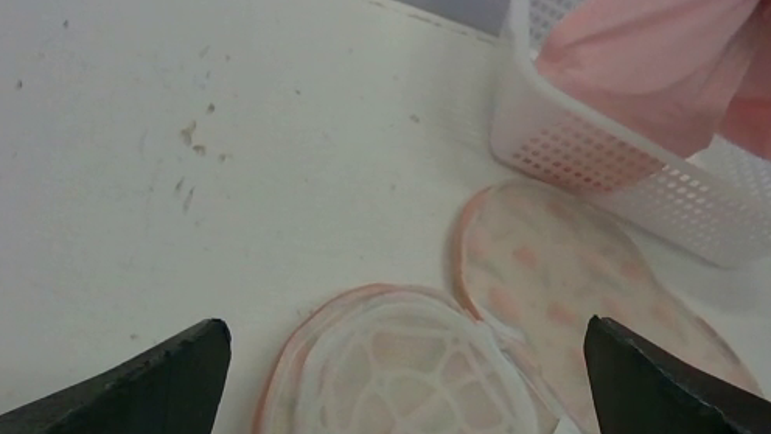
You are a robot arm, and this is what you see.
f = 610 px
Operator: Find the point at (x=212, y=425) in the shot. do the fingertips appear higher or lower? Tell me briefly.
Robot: The fingertips are higher in the shot.
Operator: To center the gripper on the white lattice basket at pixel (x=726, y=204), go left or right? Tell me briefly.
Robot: Right for the white lattice basket.
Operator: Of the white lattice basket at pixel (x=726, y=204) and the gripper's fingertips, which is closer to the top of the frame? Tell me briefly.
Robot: The white lattice basket at pixel (x=726, y=204) is closer to the top edge than the gripper's fingertips.
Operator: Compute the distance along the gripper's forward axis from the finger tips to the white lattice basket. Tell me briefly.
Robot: About 10.2 inches along the axis.
